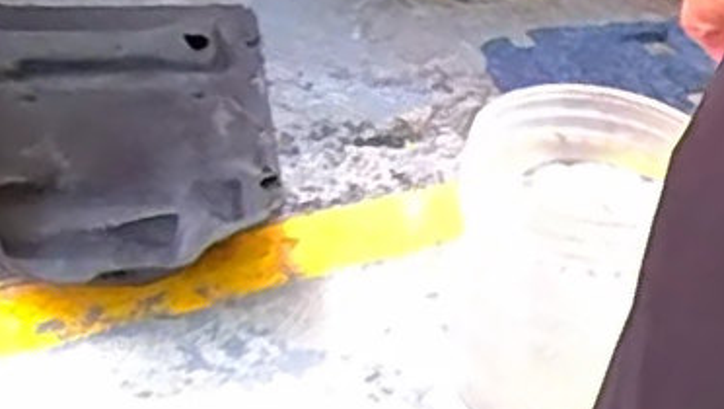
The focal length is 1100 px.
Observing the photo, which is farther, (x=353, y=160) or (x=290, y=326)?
(x=353, y=160)

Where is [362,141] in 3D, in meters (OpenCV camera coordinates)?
(0.002, -0.115, 2.018)

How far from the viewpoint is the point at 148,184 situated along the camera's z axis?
5.918 ft

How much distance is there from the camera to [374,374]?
149.3cm

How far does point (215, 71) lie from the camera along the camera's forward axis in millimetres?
2148

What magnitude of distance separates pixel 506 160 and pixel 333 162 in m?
0.556

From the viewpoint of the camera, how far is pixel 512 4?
2610 millimetres

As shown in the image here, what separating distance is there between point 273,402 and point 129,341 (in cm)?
22.0

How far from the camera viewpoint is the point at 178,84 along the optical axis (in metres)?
2.070

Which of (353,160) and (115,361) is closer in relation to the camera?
(115,361)

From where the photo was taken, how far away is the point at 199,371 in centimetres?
147.7

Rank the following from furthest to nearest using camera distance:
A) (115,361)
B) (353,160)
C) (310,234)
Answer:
(353,160) → (310,234) → (115,361)

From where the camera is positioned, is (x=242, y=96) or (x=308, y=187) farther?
(x=242, y=96)

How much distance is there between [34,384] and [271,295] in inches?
14.51

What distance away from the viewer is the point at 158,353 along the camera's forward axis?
1494 mm

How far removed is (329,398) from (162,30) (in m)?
1.090

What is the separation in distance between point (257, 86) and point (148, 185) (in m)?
0.443

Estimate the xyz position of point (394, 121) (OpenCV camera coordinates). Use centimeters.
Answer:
(6.1, -15.5, 207.6)

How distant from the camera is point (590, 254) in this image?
3.983ft

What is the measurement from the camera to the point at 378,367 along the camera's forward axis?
1.503 m

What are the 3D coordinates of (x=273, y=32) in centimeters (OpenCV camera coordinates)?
(-18.8, -36.6, 236.3)

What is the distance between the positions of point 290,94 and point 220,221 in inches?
25.00

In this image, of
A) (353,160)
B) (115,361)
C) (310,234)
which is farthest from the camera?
(353,160)
